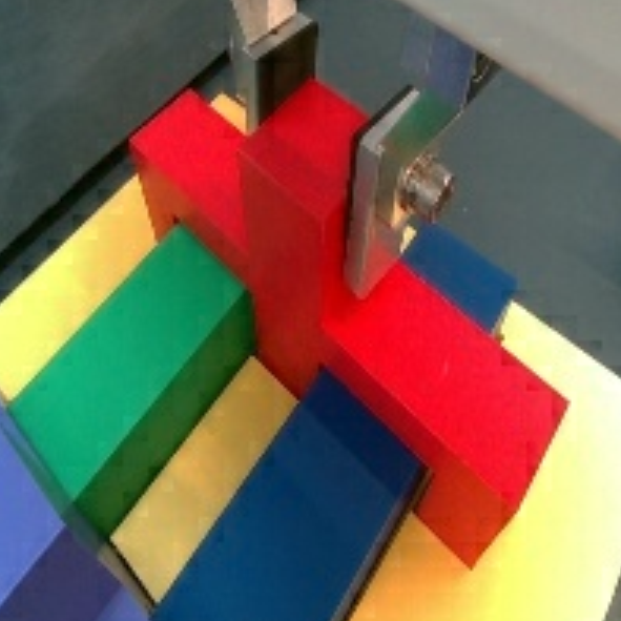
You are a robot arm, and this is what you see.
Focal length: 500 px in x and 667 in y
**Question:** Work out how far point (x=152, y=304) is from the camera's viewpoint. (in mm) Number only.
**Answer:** 169

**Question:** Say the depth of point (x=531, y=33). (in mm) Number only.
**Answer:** 63

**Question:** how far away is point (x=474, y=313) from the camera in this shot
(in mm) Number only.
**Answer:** 164

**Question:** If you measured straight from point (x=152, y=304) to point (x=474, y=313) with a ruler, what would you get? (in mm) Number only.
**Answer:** 108

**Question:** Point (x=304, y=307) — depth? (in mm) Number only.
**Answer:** 145

